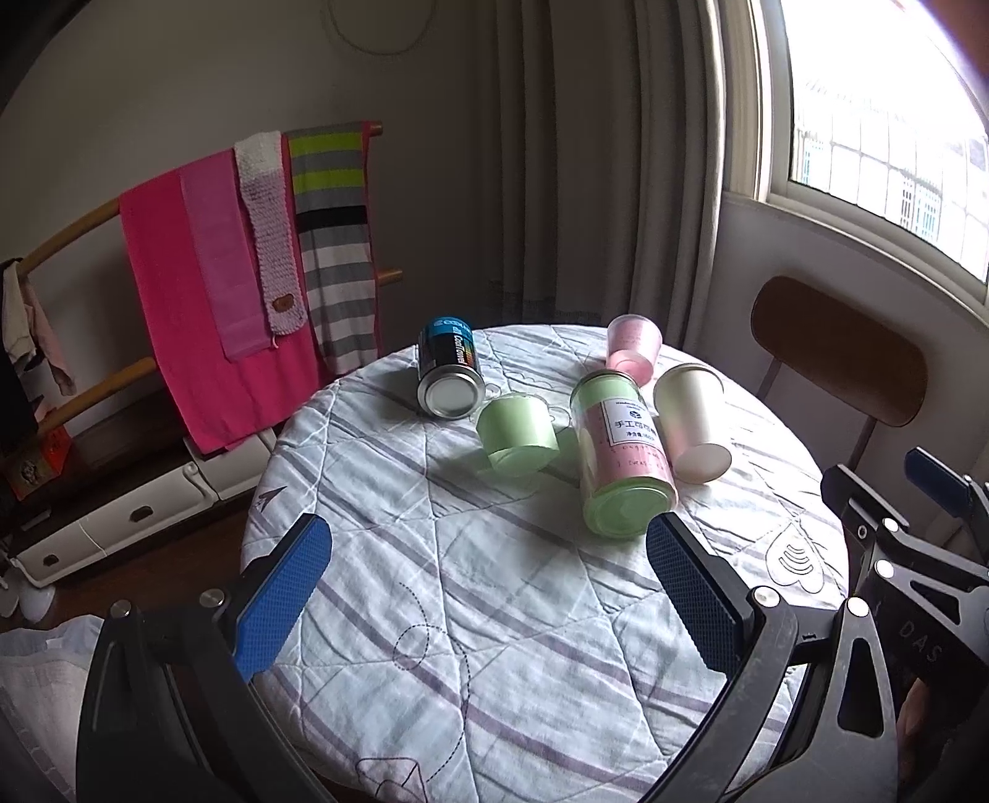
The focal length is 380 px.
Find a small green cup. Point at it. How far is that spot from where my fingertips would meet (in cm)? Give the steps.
Where the fingertips would meet: at (485, 506), depth ~ 13.1 cm
Small green cup: at (517, 433), depth ~ 28.1 cm
Forward = object depth - fingertip depth = 28.1 - 13.1 = 15.0 cm
Right of the fingertips ~ 2.3 cm
Down from the fingertips ~ -1.5 cm
Distance = sqrt(forward**2 + right**2 + down**2) = sqrt(15.0**2 + 2.3**2 + (-1.5)**2) = 15.2 cm
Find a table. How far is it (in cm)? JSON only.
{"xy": [495, 649], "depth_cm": 19.1}
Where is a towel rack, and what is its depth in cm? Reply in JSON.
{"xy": [386, 276], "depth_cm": 103.2}
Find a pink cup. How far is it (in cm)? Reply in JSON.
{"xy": [632, 348], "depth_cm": 37.6}
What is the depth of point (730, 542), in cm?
23.2
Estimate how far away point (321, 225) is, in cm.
85.7
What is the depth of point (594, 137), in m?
0.789
